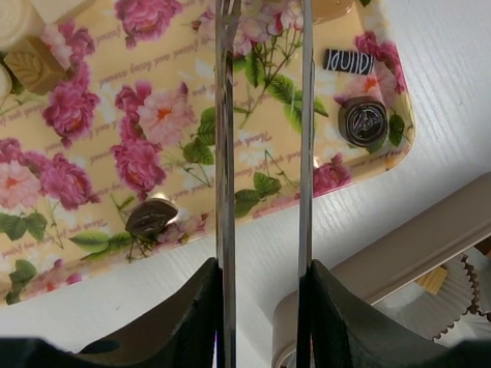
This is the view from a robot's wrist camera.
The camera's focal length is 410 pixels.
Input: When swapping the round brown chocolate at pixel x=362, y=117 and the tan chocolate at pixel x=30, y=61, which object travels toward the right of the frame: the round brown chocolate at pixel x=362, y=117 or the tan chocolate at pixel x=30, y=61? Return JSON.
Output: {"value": "the tan chocolate"}
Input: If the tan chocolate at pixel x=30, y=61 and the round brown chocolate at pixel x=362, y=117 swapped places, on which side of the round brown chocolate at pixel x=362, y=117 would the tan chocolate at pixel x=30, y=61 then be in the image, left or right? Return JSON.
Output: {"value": "right"}
